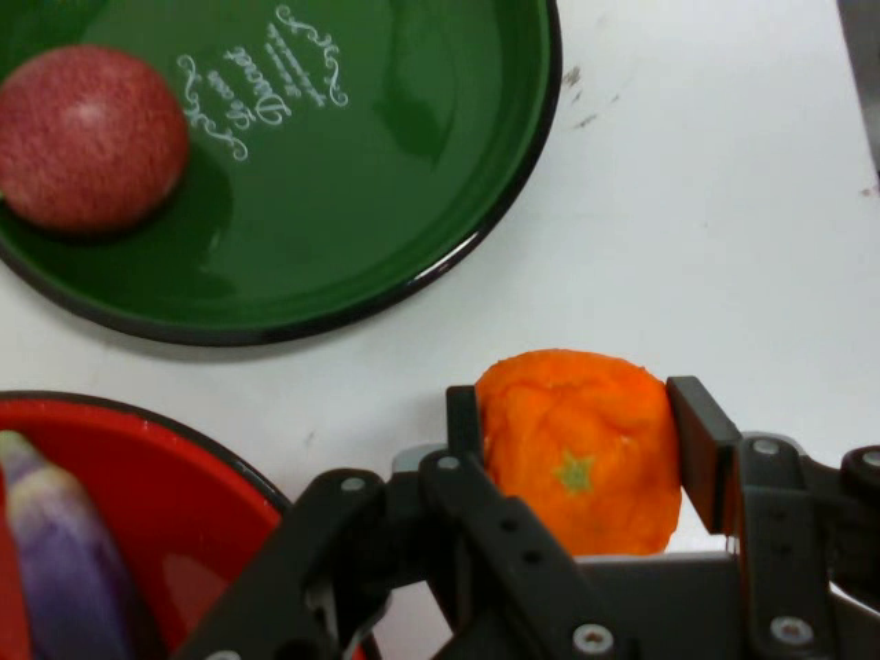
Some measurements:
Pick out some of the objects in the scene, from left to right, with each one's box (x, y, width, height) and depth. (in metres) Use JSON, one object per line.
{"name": "green plate", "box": [0, 0, 561, 345], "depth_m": 0.318}
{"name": "red round fruit", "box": [0, 45, 190, 190], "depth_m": 0.266}
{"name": "red bowl", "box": [0, 392, 289, 268], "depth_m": 0.263}
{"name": "purple eggplant", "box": [0, 432, 168, 228], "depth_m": 0.238}

